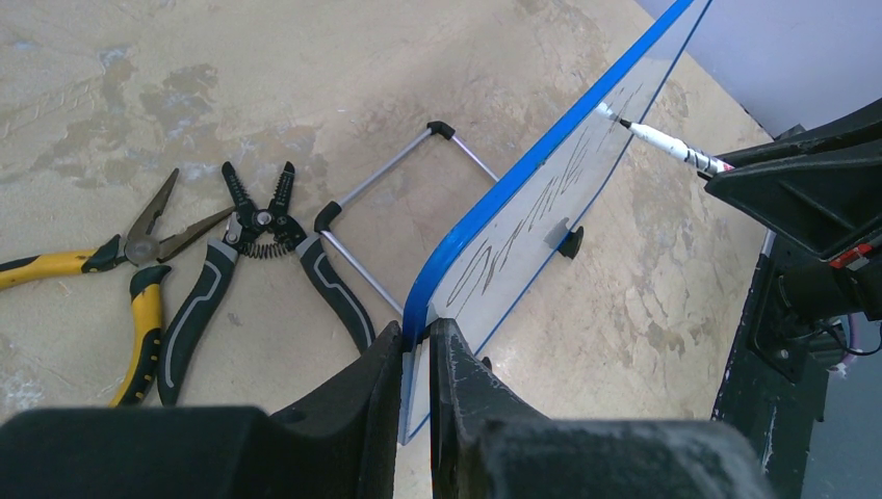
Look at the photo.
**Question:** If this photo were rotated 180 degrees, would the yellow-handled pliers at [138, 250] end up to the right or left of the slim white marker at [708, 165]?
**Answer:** right

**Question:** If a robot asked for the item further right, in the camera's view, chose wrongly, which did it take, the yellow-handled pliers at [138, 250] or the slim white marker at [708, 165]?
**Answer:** the yellow-handled pliers

